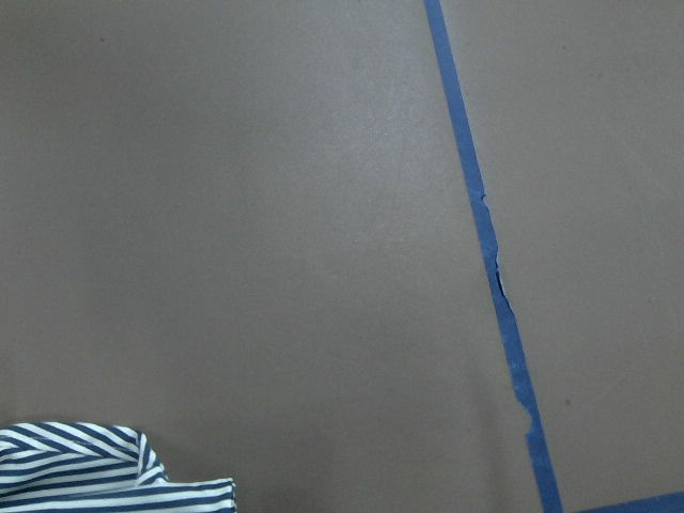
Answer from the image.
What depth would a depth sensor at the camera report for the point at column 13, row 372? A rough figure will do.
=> 270 millimetres
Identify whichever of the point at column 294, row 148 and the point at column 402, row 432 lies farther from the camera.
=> the point at column 294, row 148
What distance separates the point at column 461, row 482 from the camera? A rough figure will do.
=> 254 millimetres
